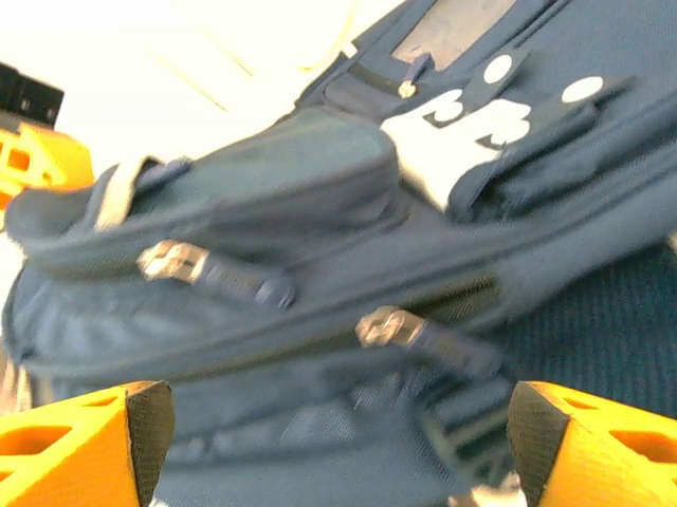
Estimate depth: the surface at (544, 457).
about 8cm
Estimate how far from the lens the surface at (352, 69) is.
about 34cm
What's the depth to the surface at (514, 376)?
about 15cm
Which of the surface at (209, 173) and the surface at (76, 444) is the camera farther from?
the surface at (209, 173)
